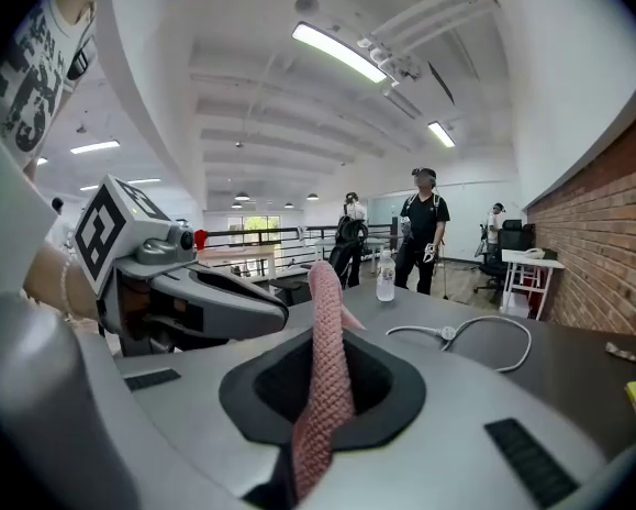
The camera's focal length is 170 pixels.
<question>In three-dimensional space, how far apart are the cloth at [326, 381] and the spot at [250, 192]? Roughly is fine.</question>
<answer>6.0 meters.</answer>
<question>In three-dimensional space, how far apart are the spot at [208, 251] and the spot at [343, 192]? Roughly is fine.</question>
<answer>4.7 meters.</answer>
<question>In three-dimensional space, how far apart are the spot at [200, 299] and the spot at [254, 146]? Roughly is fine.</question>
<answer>5.1 meters.</answer>
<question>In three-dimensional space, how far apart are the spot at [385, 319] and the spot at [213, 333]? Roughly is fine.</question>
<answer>0.5 meters.</answer>
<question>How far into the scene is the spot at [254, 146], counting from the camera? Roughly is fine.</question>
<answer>3.8 meters.</answer>
